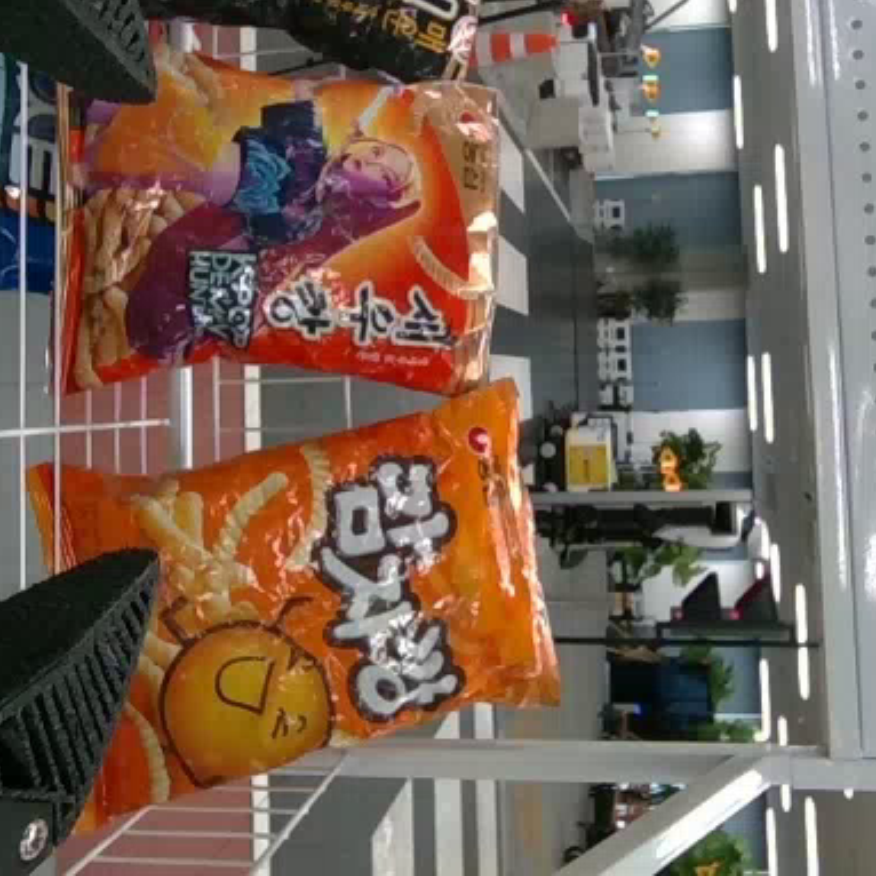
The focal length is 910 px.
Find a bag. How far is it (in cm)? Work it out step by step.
Location: (351, 588)
Edges: (269, 448), (327, 745)
Size in the image = sqrt((327 - 269)^2 + (745 - 448)^2) = 303 px
Actual size: about 14.1 cm
Depth = focal length * actual size / size in the image = 910 * 14.1 / 303 = 42.3 cm
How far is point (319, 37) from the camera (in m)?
0.47
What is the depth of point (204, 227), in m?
0.42
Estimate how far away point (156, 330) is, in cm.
42.0
